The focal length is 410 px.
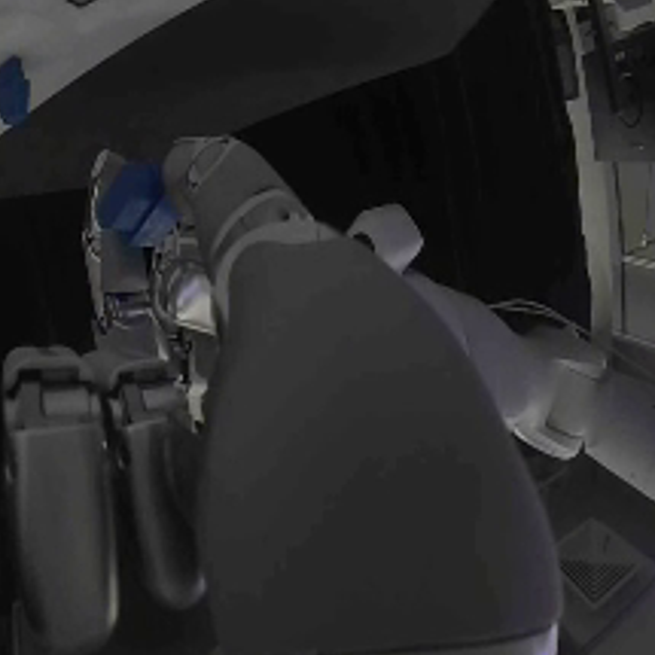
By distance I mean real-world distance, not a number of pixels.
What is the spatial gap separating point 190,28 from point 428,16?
0.250 meters

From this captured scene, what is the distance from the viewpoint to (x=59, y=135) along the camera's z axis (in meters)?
0.292

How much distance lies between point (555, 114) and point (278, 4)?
1.351 metres

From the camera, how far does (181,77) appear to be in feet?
0.980

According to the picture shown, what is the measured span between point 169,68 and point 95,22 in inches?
5.23

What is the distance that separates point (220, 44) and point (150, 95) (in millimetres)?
91

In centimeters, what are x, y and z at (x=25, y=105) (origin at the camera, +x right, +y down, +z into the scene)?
(-15.0, -9.4, 15.7)

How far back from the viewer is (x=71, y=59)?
0.596 ft

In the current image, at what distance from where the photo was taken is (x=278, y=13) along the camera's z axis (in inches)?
9.91

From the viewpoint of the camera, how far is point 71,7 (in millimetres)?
126

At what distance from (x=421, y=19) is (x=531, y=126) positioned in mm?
1119

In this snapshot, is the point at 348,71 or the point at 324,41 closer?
the point at 324,41

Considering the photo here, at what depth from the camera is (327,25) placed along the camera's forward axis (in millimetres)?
306

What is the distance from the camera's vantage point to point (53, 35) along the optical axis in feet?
0.486

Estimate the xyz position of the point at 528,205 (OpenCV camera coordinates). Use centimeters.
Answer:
(67.9, -31.0, 128.5)

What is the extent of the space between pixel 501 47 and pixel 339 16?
1.249m

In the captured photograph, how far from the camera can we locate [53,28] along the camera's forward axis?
14.3 centimetres

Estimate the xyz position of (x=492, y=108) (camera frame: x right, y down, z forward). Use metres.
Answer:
(0.577, -0.572, 1.276)

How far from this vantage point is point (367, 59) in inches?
18.20
